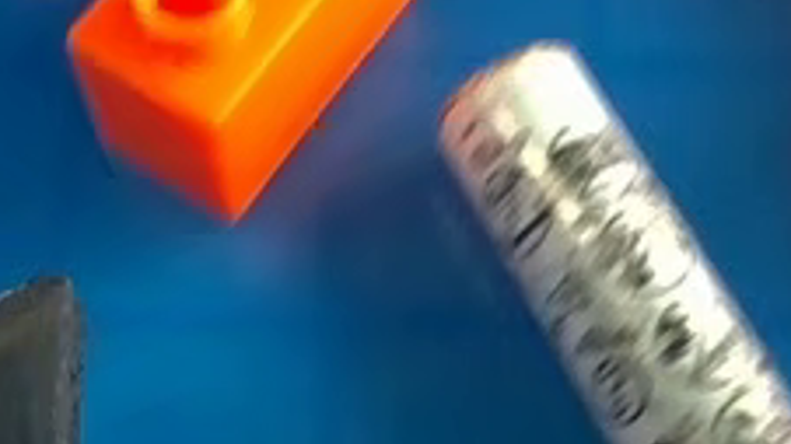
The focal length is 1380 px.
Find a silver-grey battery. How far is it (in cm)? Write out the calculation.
Position in the image: (684, 389)
Endpoints: (566, 361), (713, 273)
Size in the image = √((713 - 566)² + (361 - 273)²) = 171 px
Actual size ≈ 1.6 cm
Distance = focal length × actual size / size in the image = 1380 × 1.6 / 171 = 12.9 cm
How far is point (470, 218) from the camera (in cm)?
14.8
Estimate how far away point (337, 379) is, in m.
0.14
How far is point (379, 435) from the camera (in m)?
0.14
